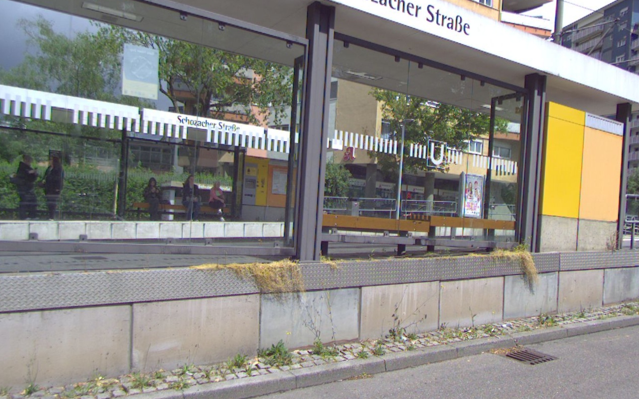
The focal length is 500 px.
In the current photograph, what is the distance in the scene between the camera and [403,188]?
40.3 metres

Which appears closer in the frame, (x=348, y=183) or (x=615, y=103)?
(x=615, y=103)

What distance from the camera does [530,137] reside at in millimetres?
7074

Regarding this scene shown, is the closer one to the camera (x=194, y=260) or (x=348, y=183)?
(x=194, y=260)

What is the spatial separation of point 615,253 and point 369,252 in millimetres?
4700

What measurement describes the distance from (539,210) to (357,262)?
328cm

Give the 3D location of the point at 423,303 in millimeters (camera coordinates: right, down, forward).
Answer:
(1241, 1189, 5911)

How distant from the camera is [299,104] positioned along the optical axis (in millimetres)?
5092

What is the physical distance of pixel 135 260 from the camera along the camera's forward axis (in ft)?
15.1

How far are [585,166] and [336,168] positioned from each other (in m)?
22.2

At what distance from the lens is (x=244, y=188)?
16.4 meters

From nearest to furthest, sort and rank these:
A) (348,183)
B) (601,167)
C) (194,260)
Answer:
(194,260)
(601,167)
(348,183)

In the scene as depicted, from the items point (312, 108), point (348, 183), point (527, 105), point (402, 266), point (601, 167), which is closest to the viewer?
point (312, 108)

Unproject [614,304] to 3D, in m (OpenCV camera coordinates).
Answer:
(4.55, 1.56, 7.75)

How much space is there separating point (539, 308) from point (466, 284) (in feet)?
4.81

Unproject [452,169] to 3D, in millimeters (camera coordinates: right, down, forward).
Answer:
(10078, -2141, 37932)

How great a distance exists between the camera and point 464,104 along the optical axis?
9363 millimetres

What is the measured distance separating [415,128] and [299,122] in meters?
27.0

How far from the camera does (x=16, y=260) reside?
14.1 ft

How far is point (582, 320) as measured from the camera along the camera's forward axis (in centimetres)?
676

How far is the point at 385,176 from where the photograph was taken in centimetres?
3898

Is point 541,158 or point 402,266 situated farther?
point 541,158

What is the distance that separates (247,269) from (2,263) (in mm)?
2067
